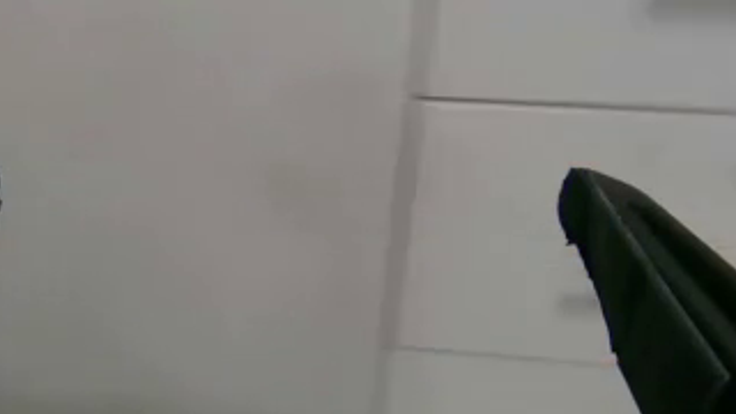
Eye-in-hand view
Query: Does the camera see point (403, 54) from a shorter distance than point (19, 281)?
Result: yes
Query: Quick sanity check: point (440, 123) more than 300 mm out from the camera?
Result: yes
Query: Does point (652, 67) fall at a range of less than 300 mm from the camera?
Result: no
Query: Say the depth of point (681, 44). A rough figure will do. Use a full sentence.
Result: Point (681, 44) has a depth from the camera of 443 mm.
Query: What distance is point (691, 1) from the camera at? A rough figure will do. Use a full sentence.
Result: The camera is separated from point (691, 1) by 429 mm.
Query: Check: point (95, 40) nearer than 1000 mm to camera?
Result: yes
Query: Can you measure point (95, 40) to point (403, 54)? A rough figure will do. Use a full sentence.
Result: The Euclidean distance from point (95, 40) to point (403, 54) measures 185 mm.
